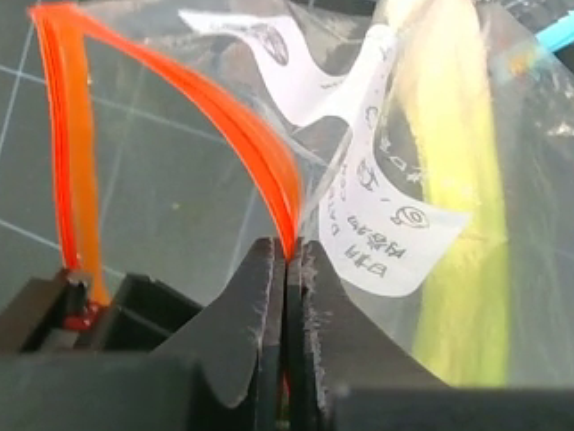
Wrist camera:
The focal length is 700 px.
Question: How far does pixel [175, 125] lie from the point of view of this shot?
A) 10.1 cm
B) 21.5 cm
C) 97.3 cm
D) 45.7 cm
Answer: D

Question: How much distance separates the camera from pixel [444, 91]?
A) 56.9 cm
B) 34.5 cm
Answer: B

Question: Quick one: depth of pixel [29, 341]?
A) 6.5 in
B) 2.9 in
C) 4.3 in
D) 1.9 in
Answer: A

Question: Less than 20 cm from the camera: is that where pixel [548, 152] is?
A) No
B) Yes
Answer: A

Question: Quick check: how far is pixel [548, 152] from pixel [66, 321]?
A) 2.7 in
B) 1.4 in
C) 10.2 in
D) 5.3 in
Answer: C

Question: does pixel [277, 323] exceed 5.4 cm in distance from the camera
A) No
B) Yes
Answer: B

